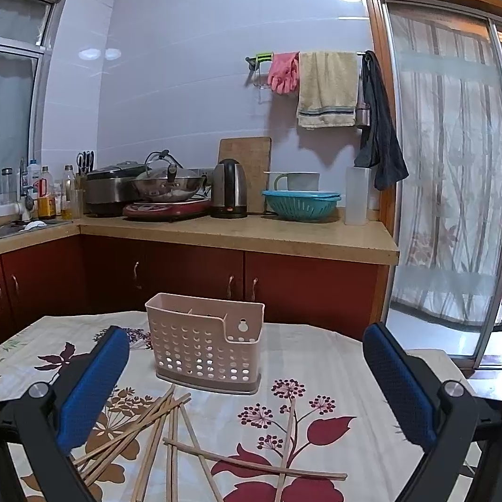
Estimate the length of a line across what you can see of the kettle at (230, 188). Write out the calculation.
True size ≈ 13.2 cm
Edges: (212, 188), (246, 188)
Size in the image = 246 − 212 = 34 px
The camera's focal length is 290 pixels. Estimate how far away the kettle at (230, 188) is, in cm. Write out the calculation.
Depth = focal length × true size ÷ size in the image = 290 × 13.2 ÷ 34 = 112.6 cm
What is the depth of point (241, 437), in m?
0.338
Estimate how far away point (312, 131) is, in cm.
116.7
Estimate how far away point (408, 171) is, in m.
1.211
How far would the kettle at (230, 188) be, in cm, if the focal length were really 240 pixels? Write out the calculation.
Depth = focal length × true size ÷ size in the image = 240 × 13.2 ÷ 34 = 93.2 cm
